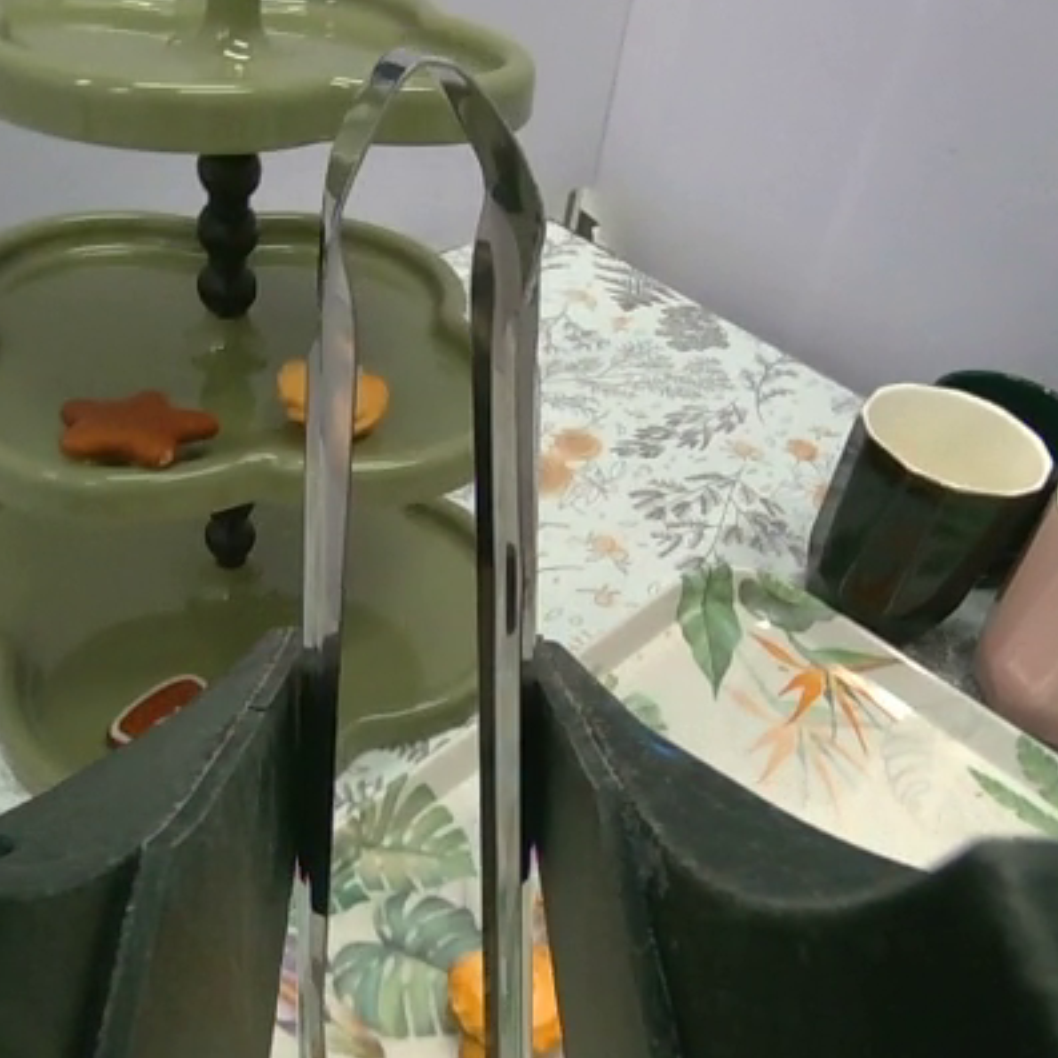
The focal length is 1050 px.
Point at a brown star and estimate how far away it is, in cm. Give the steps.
Location: (137, 430)
Edges: (64, 422), (218, 433)
Span in the image = sqrt((218 - 64)^2 + (433 - 422)^2) = 154 px
Real span: about 5.0 cm
Depth = focal length * real span / span in the image = 1050 * 5.0 / 154 = 34.1 cm
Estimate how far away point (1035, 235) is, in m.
0.620
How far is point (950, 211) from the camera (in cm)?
65.3
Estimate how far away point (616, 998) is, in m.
0.074
